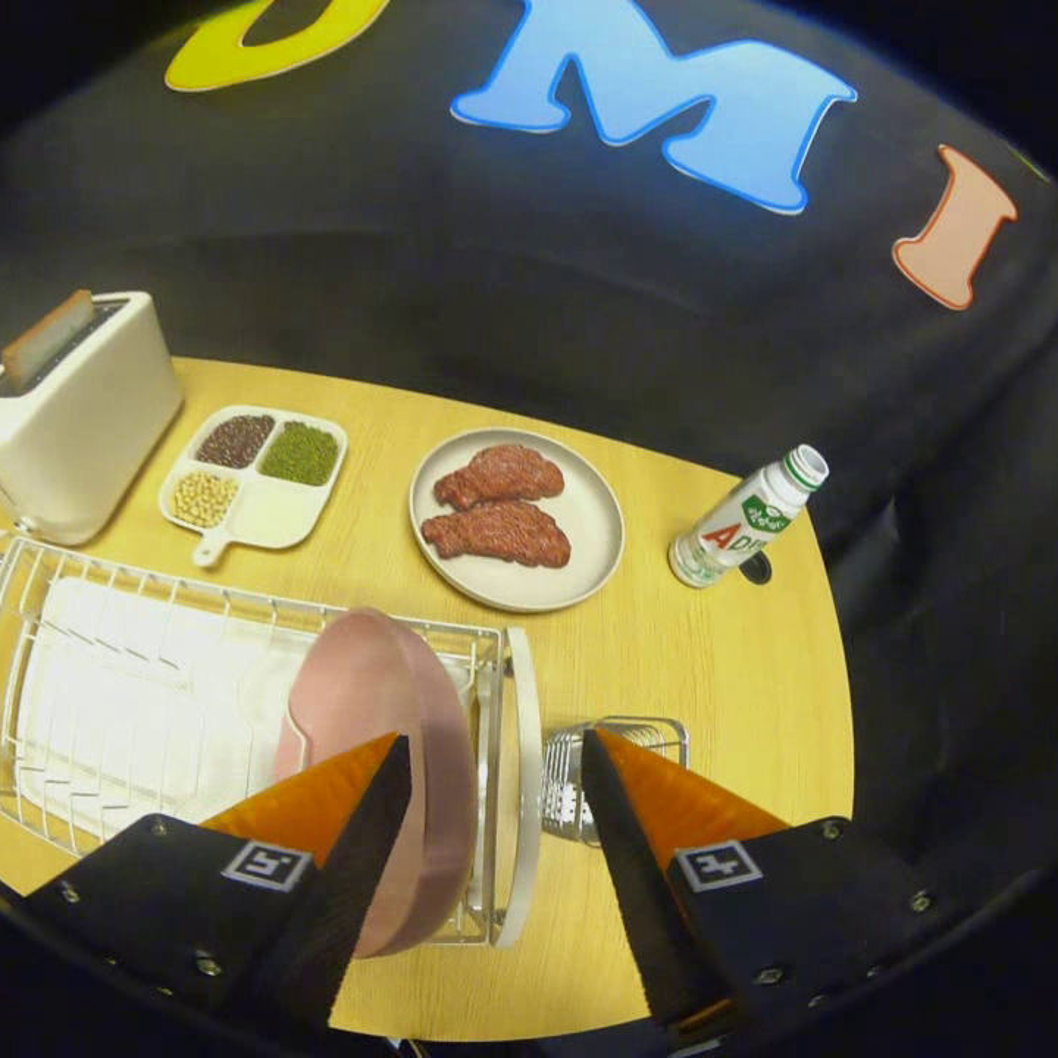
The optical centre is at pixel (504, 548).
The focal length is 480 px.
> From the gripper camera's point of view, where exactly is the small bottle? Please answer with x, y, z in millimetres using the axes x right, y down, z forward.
(202, -39, 339)
